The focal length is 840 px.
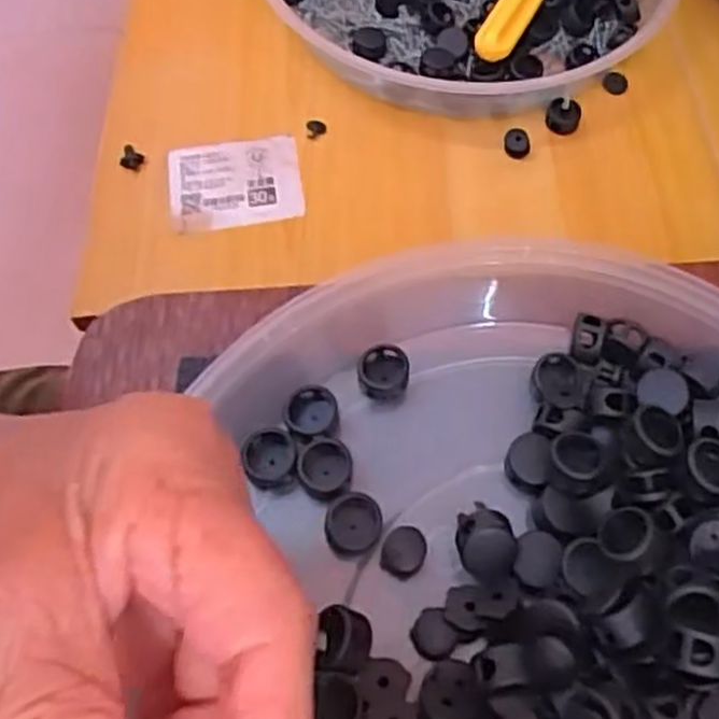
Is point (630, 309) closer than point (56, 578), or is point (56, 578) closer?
point (56, 578)

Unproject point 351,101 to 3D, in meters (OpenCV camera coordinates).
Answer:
(-0.003, -0.129, 0.409)

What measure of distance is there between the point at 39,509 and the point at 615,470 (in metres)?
0.16

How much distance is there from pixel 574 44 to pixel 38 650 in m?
0.36

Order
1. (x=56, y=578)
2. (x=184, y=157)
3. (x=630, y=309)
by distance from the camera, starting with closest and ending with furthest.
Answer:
(x=56, y=578), (x=630, y=309), (x=184, y=157)

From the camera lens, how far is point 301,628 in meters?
0.17

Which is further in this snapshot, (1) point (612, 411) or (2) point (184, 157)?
(2) point (184, 157)

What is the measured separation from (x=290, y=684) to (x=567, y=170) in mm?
304

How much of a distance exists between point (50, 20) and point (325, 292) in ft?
5.88

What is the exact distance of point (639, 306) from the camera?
283mm

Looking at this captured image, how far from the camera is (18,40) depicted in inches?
71.14

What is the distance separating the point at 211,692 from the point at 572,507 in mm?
123

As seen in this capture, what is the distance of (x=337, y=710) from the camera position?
9.60 inches

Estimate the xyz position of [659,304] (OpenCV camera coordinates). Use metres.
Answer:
(0.103, -0.019, 0.278)

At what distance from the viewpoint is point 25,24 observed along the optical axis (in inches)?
70.87

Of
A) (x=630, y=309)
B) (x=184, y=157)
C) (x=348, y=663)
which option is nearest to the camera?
(x=348, y=663)

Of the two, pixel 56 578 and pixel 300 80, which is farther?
pixel 300 80

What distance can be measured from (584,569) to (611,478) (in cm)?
2.9

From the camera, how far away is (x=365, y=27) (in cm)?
41.9

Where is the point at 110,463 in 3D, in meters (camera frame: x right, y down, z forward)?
(-0.045, 0.018, 0.172)

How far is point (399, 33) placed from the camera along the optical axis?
0.42 m

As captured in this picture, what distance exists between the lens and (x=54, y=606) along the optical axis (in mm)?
171

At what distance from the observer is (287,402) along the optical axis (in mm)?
290
